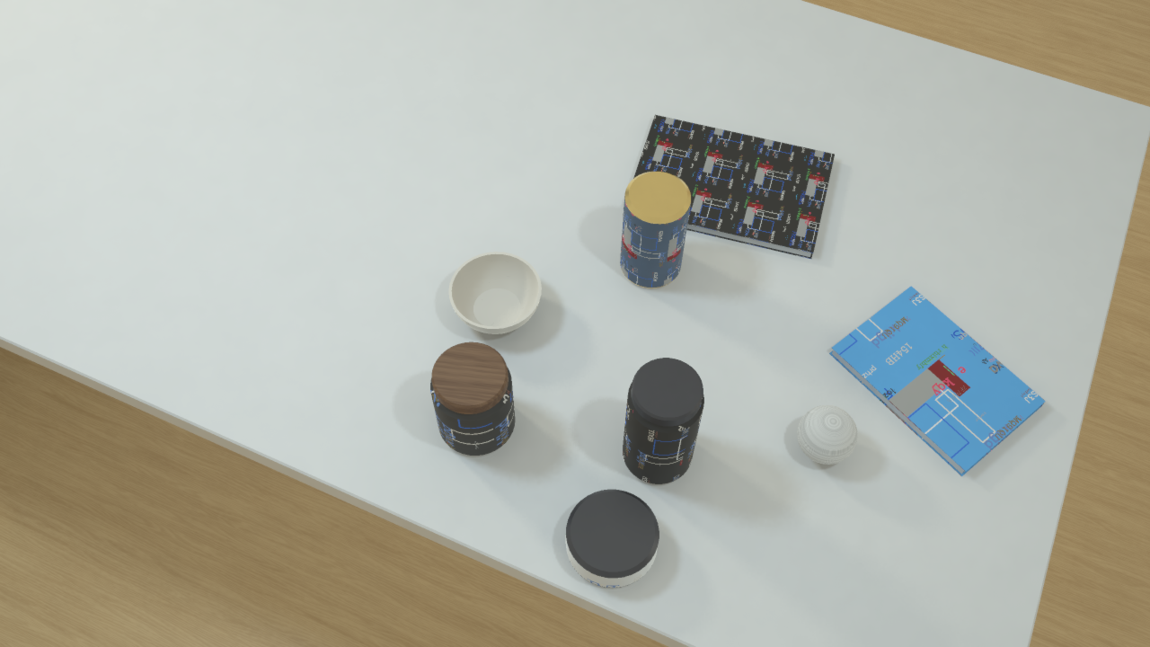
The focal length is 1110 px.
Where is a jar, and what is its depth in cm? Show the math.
Location: (662, 420)
Opposite edges: (626, 414), (698, 426)
Span in the image = √((698 − 626)² + (426 − 414)²) = 73 px
True span ≈ 6.4 cm
Depth = focal length × true span / span in the image = 1110 × 6.4 / 73 = 97.3 cm
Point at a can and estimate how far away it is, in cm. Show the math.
Location: (654, 228)
Opposite edges: (623, 227), (686, 231)
Span in the image = √((686 − 623)² + (231 − 227)²) = 63 px
True span ≈ 6.3 cm
Depth = focal length × true span / span in the image = 1110 × 6.3 / 63 = 111.0 cm
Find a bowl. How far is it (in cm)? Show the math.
Location: (495, 292)
Opposite edges: (455, 312), (536, 272)
Span in the image = √((536 − 455)² + (312 − 272)²) = 90 px
True span ≈ 9.3 cm
Depth = focal length × true span / span in the image = 1110 × 9.3 / 90 = 114.7 cm
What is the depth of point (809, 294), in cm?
118.2
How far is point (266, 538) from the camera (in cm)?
173.6
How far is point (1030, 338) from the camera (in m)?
1.155
